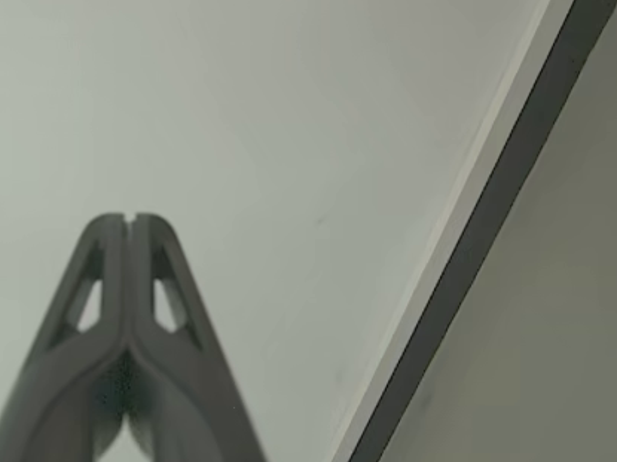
What is the distance between the camera and point x=347, y=231? approx. 75.8cm
Which is farther out, point x=494, y=453 or point x=379, y=45? point x=494, y=453
Taking depth into account, what's the distance between point x=301, y=72 and point x=347, y=231? approx. 18.0cm
Check: point x=366, y=308 nearer than 35cm to camera? Answer yes or no. no
Looking at this photo, what's the depth of point x=308, y=202? approx. 73.0cm
How much distance lies between point x=437, y=453 and point x=494, y=453, point to point? approx. 9.6cm
what is distance of point x=437, y=453 to the camera approx. 88.3cm
how far point x=366, y=308 from point x=308, y=202 approx. 15.1cm
